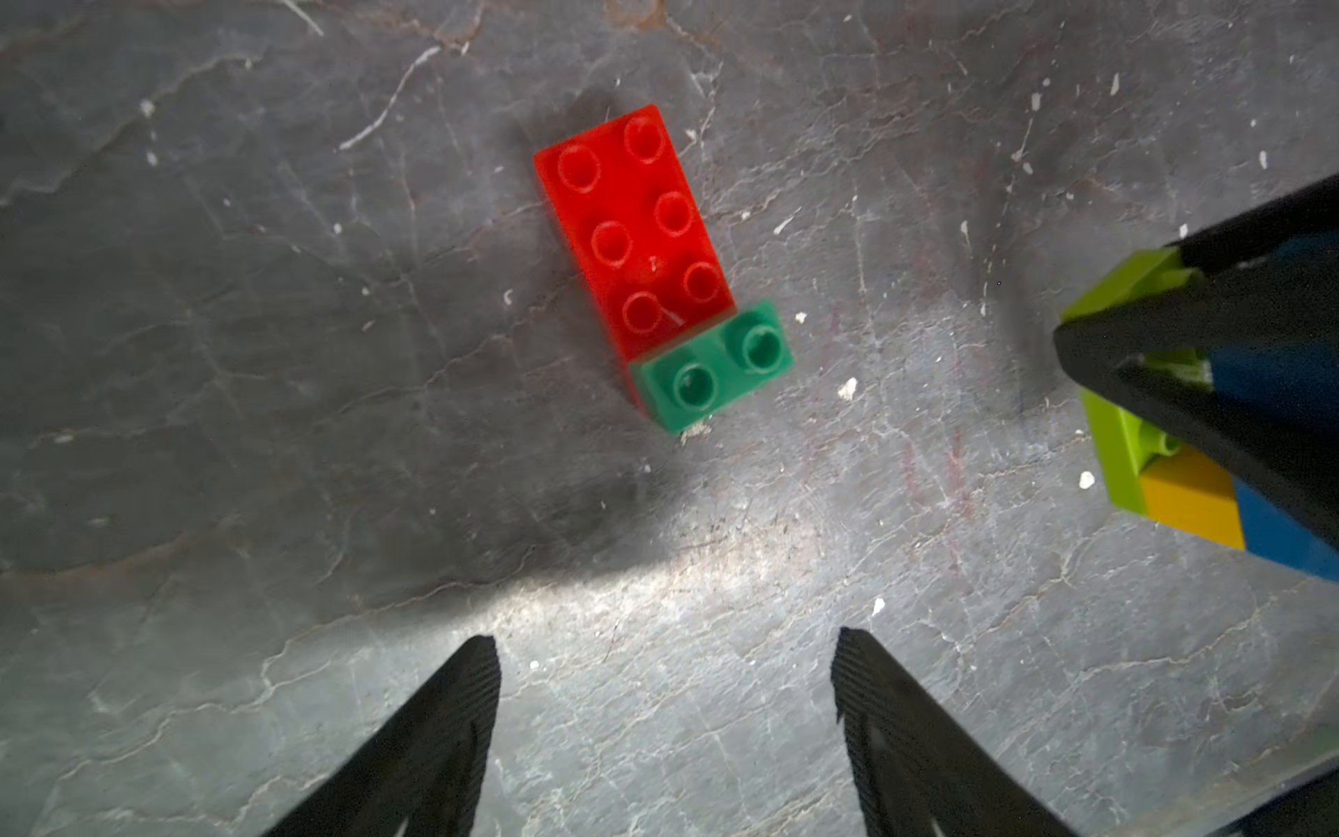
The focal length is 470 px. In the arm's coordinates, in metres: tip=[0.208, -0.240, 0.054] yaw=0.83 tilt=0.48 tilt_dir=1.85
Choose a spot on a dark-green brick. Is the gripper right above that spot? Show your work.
Dark-green brick: pixel (713, 365)
Spot straight below the gripper: (627, 576)
Gap right in the image ~ 0.012 m
Gap up in the image ~ 0.058 m
Image right, in the arm's axes = (cos(yaw), sin(yaw)) = (cos(0.83), sin(0.83)) = (0.675, 0.738)
Image up, in the arm's axes = (-sin(yaw), cos(yaw)) = (-0.738, 0.675)
Move = gap right * image right + gap up * image up = 0.012 * (0.675, 0.738) + 0.058 * (-0.738, 0.675) = (-0.035, 0.048) m
Goal = tip + move = (0.208, -0.240) + (-0.035, 0.048) = (0.173, -0.192) m
Length of the move = sqrt((-0.035)**2 + 0.048**2) = 0.059 m
Lined up (within 0.02 m)? 0.059 >= 0.02, so no
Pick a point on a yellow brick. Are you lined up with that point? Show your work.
Yellow brick: pixel (1191, 505)
Spot straight below the gripper: (627, 576)
Gap right in the image ~ 0.138 m
Gap up in the image ~ 0.024 m
Image right, in the arm's axes = (cos(yaw), sin(yaw)) = (cos(0.83), sin(0.83)) = (0.675, 0.738)
Image up, in the arm's axes = (-sin(yaw), cos(yaw)) = (-0.738, 0.675)
Move = gap right * image right + gap up * image up = 0.138 * (0.675, 0.738) + 0.024 * (-0.738, 0.675) = (0.075, 0.118) m
Goal = tip + move = (0.208, -0.240) + (0.075, 0.118) = (0.283, -0.122) m
Length of the move = sqrt(0.075**2 + 0.118**2) = 0.140 m
Lined up (within 0.02 m)? 0.140 >= 0.02, so no
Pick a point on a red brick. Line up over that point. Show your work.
Red brick: pixel (634, 225)
Spot straight below the gripper: (627, 576)
Gap right in the image ~ -0.002 m
Gap up in the image ~ 0.089 m
Image right, in the arm's axes = (cos(yaw), sin(yaw)) = (cos(0.83), sin(0.83)) = (0.675, 0.738)
Image up, in the arm's axes = (-sin(yaw), cos(yaw)) = (-0.738, 0.675)
Move = gap right * image right + gap up * image up = -0.002 * (0.675, 0.738) + 0.089 * (-0.738, 0.675) = (-0.067, 0.059) m
Goal = tip + move = (0.208, -0.240) + (-0.067, 0.059) = (0.141, -0.181) m
Length of the move = sqrt((-0.067)**2 + 0.059**2) = 0.089 m
Already lined up (within 0.02 m)? 0.089 >= 0.02, so no
